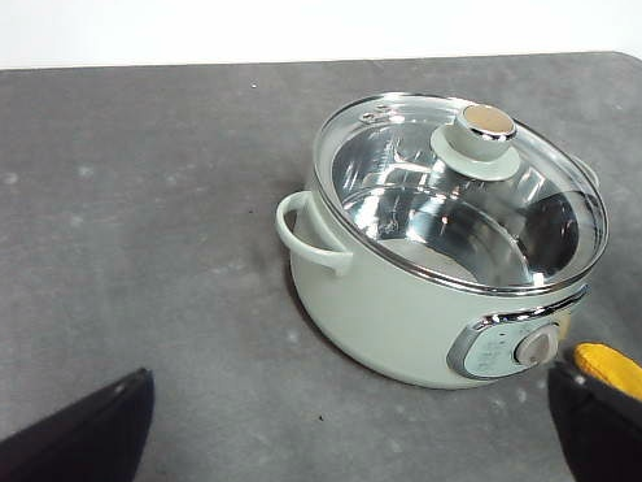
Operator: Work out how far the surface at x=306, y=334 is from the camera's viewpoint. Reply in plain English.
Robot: Seen from the camera, the surface at x=306, y=334 lies at a depth of 50.1 cm.
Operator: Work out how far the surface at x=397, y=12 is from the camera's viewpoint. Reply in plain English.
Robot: Seen from the camera, the surface at x=397, y=12 lies at a depth of 86.4 cm.
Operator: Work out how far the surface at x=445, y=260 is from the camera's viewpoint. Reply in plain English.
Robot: Seen from the camera, the surface at x=445, y=260 lies at a depth of 57.5 cm.
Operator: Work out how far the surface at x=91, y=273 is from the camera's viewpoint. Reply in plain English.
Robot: Seen from the camera, the surface at x=91, y=273 lies at a depth of 51.0 cm.
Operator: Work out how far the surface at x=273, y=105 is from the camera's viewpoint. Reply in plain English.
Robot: Seen from the camera, the surface at x=273, y=105 lies at a depth of 74.4 cm.
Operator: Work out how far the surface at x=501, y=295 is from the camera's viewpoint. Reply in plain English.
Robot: Seen from the camera, the surface at x=501, y=295 lies at a depth of 38.2 cm.
